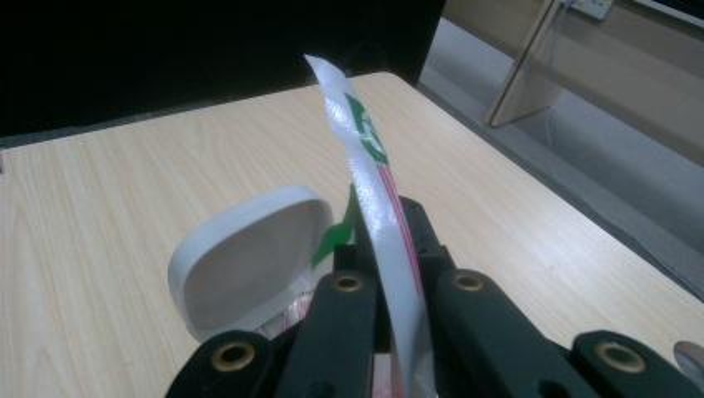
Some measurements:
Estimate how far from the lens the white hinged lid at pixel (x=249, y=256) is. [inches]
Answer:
5.8 inches.
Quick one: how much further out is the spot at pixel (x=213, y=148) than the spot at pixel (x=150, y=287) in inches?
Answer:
5.1 inches.
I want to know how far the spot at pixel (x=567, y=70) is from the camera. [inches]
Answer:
55.1 inches.
